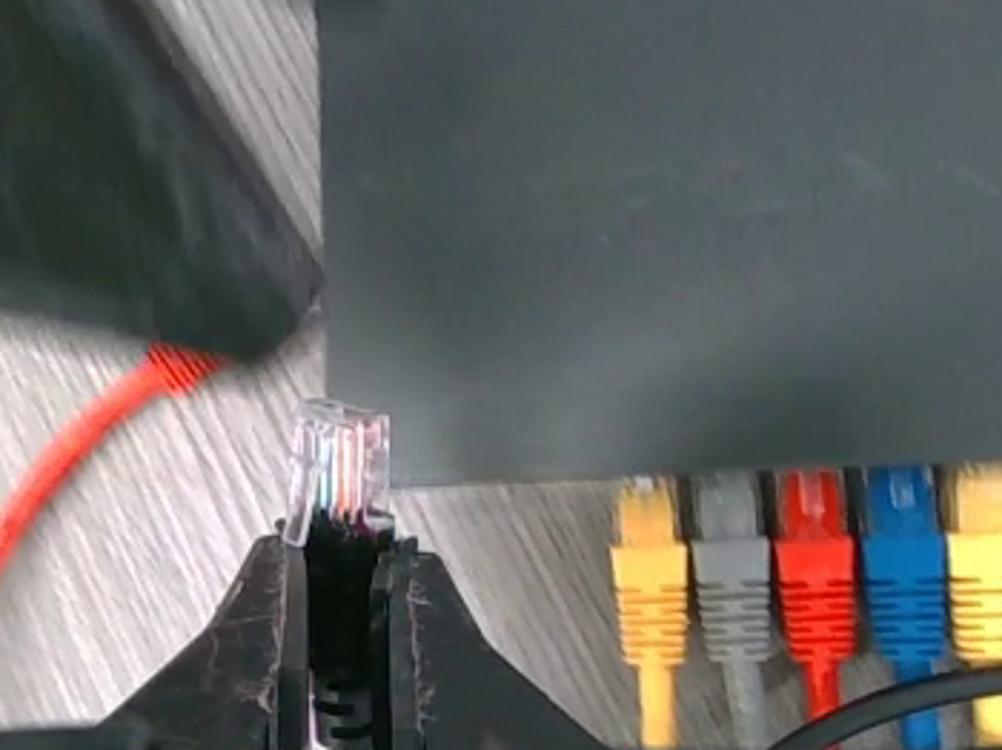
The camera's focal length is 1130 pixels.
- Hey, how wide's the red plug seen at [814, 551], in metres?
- I'd say 0.012 meters.
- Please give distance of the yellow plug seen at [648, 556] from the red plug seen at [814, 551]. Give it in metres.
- 0.028 meters or so.
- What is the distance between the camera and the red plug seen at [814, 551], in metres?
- Approximately 0.194 meters.
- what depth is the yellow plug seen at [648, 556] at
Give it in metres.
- Somewhere near 0.201 meters.
